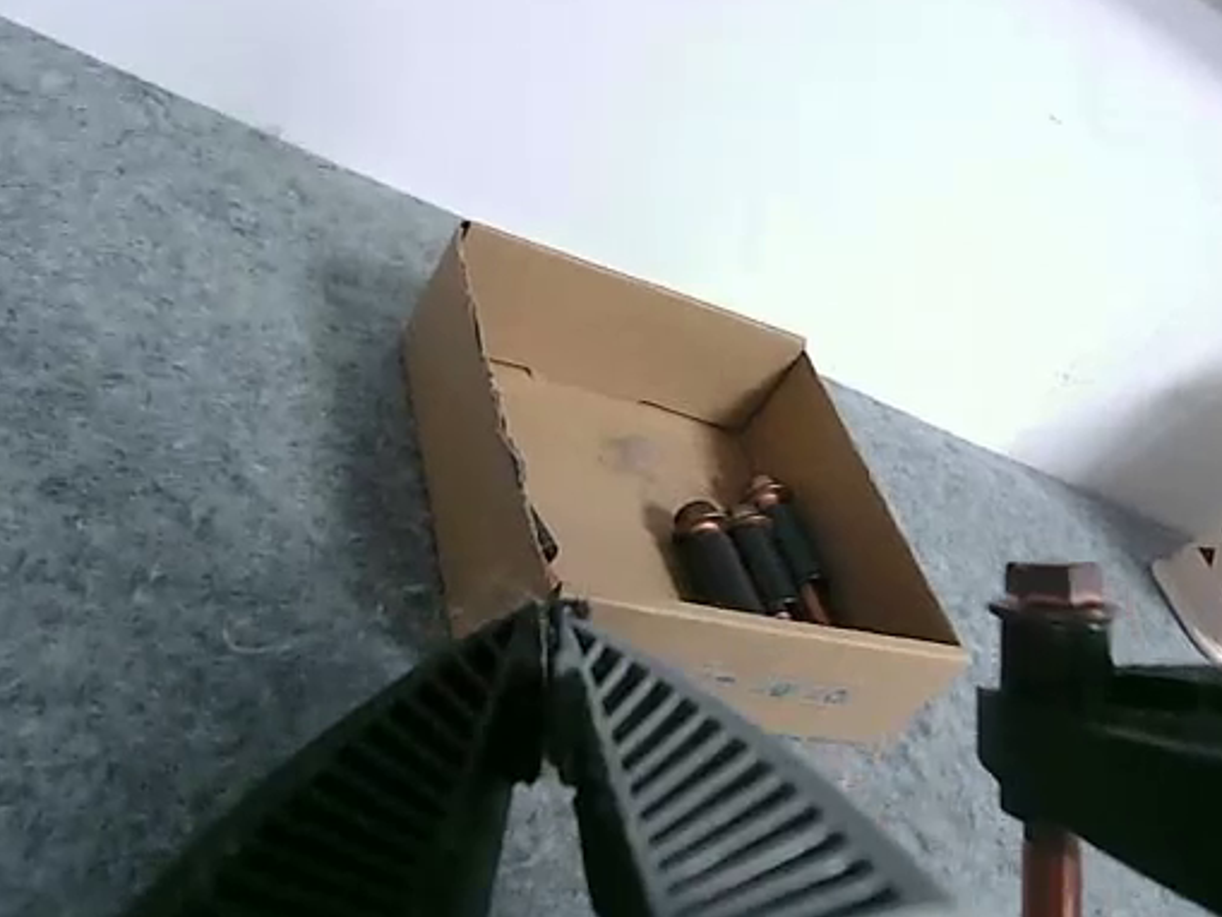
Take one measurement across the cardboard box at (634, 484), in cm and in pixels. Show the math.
Real span: about 17.5 cm
Opposite edges: (416, 412), (926, 582)
Span in pixels = sqrt((926 - 416)^2 + (582 - 412)^2) = 538 px
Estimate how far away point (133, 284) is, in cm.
32.5
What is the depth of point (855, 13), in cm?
42.4
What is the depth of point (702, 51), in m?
0.427
